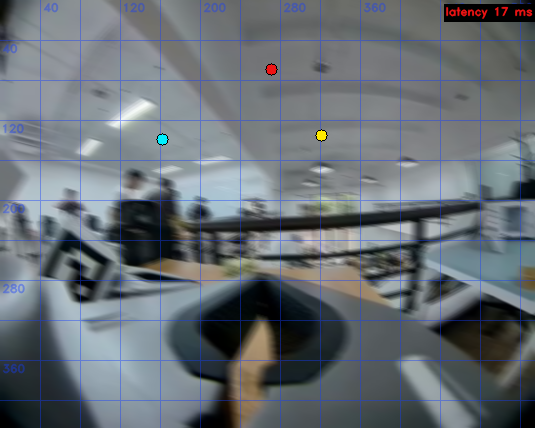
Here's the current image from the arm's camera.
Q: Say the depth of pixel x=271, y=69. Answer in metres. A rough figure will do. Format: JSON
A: {"answer_m": 2.2}
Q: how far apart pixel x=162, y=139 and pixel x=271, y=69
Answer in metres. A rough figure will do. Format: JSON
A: {"answer_m": 4.1}
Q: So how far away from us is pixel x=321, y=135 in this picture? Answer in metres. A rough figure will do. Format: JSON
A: {"answer_m": 4.7}
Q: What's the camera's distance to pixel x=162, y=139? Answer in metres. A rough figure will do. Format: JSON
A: {"answer_m": 4.0}
